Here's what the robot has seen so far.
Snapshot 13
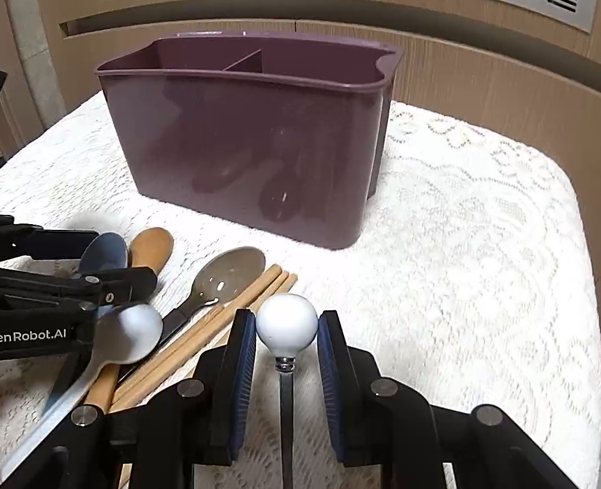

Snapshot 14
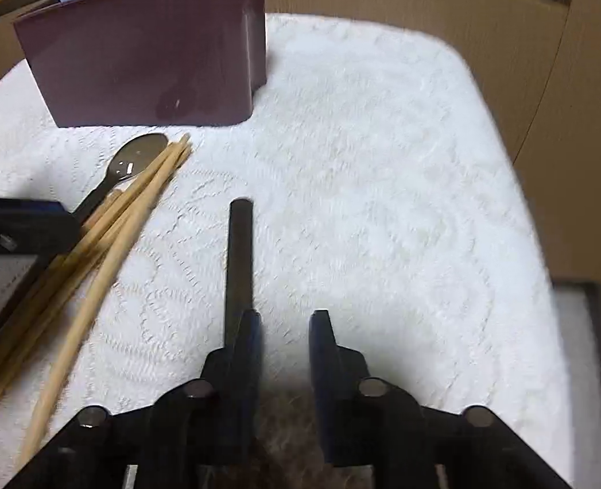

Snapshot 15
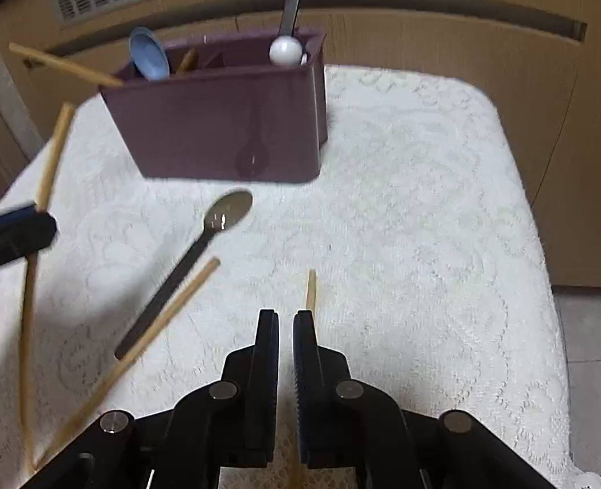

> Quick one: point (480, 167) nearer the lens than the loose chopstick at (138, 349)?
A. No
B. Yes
A.
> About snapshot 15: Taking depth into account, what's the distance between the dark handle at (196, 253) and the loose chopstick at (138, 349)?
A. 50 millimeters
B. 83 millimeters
B.
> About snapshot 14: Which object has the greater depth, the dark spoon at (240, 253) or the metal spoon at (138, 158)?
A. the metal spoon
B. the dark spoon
A.
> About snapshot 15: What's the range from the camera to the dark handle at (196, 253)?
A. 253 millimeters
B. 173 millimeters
A.
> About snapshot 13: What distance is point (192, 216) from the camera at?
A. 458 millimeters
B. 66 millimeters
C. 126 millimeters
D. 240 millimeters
D.
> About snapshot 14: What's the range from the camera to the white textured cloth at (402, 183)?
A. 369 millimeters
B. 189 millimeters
B.
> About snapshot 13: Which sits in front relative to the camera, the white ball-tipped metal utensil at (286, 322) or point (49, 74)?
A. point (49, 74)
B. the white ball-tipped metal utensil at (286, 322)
B.
